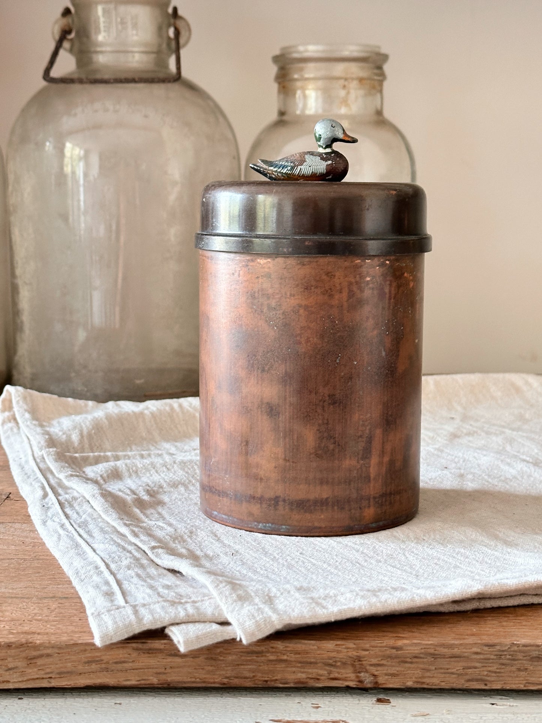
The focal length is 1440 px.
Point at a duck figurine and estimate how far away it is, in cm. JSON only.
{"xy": [311, 158], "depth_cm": 67.1}
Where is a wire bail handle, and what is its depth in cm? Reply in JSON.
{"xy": [68, 40], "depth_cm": 98.2}
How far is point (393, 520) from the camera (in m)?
0.69
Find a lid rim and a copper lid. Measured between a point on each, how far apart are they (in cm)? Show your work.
Lid rim: at (314, 244), depth ~ 65.5 cm
Copper lid: at (313, 217), depth ~ 65.3 cm
Difference across the image ~ 1.2 cm
Depth difference = 65.5 - 65.3 = 0.2 cm
Total distance = sqrt(difference across the image**2 + depth difference**2) = sqrt(1.2**2 + 0.2**2) = 1.2 cm
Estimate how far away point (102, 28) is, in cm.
96.2
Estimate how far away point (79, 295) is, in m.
0.97
